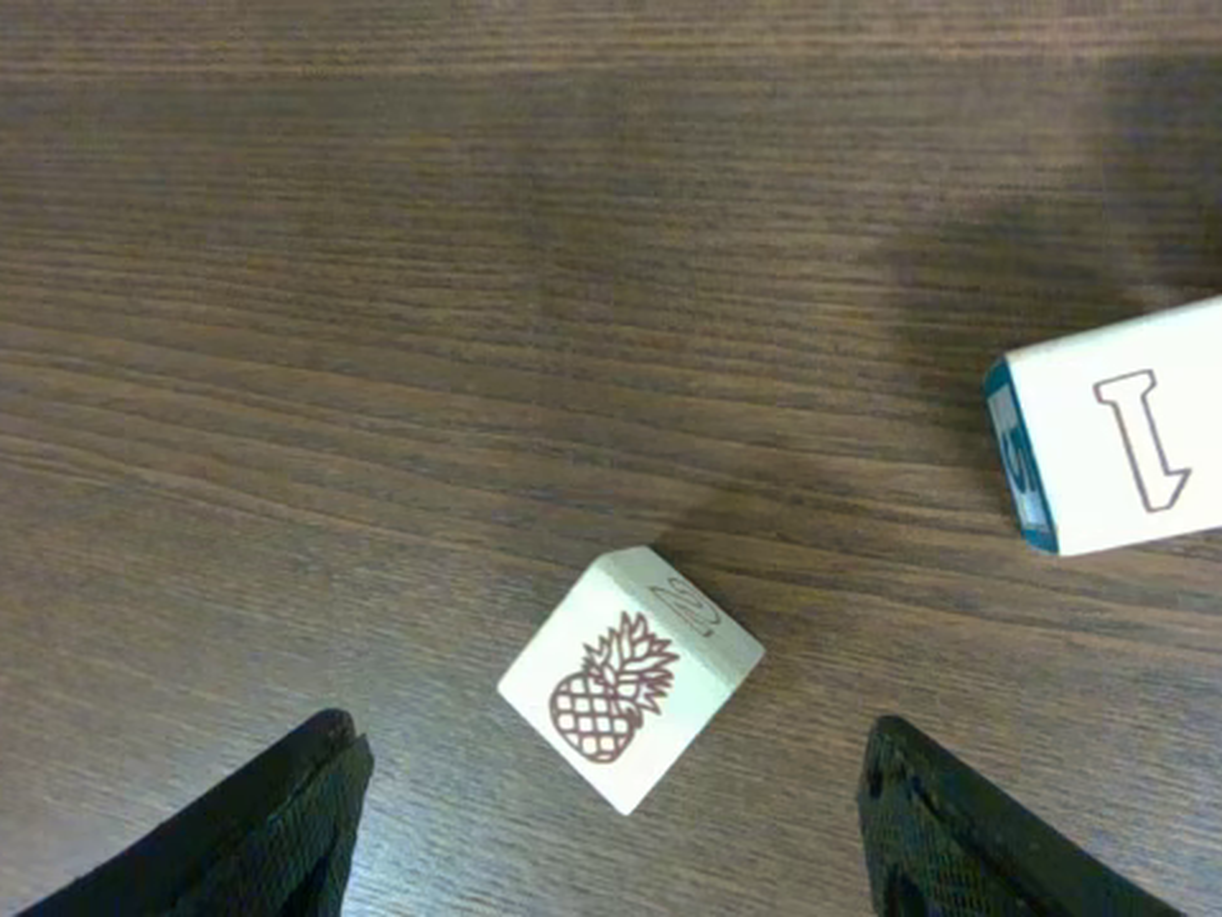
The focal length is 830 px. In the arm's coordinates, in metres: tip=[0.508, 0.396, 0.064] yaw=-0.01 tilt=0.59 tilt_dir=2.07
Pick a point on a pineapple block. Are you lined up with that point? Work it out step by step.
Pineapple block: pixel (640, 658)
Where the gripper would land: (679, 695)
Error right in the image: about -0.007 m
Error up in the image: about 0.006 m
Image right, in the arm's axes = (cos(yaw), sin(yaw)) = (cos(-0.01), sin(-0.01)) = (1.000, -0.010)
Image up, in the arm's axes = (-sin(yaw), cos(yaw)) = (0.010, 1.000)
Move = error right * image right + error up * image up = -0.007 * (1.000, -0.010) + 0.006 * (0.010, 1.000) = (-0.007, 0.006) m
New position = tip + move = (0.508, 0.396) + (-0.007, 0.006) = (0.501, 0.402) m
Length of the move = sqrt((-0.007)^2 + 0.006^2) = 0.009 m
Lined up (within 0.02 m)? 0.009 < 0.02, so yes
